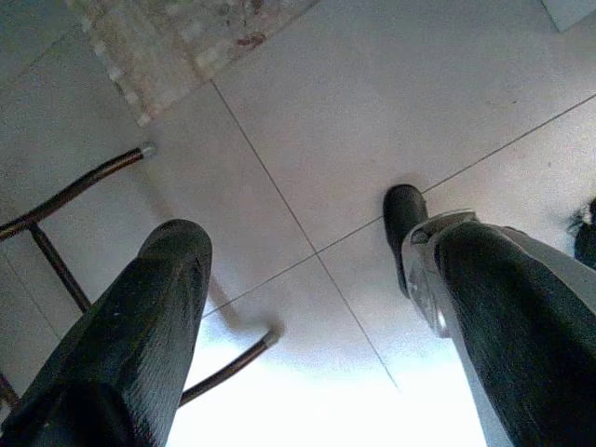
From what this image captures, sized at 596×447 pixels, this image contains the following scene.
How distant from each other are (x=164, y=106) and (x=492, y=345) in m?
0.68

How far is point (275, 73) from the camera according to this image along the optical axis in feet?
2.01

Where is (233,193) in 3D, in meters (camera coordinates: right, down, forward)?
(-0.119, -0.050, 0.657)

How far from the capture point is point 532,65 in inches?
21.85

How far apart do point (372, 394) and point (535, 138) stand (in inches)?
19.82

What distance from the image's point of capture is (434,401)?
2.147 feet

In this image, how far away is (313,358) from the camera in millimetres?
679

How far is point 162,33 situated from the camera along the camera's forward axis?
63.4 centimetres

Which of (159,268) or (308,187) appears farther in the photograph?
(308,187)

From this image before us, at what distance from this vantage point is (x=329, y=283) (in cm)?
65.4

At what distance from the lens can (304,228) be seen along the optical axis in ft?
2.12

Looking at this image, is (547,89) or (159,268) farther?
(547,89)

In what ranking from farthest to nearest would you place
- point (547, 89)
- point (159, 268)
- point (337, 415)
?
point (337, 415), point (547, 89), point (159, 268)

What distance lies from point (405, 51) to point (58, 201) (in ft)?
1.95

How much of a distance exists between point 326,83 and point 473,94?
22.7 cm

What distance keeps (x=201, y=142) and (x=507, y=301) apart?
639mm

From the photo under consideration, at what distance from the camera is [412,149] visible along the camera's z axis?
59.9cm

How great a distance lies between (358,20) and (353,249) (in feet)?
1.19

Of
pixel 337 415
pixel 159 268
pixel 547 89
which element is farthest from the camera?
pixel 337 415

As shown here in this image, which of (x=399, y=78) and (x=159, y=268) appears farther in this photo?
(x=399, y=78)

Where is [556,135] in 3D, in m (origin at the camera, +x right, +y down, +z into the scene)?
(0.386, -0.131, 0.566)

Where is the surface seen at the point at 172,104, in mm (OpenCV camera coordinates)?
(-223, -204, 651)

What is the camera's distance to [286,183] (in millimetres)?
639
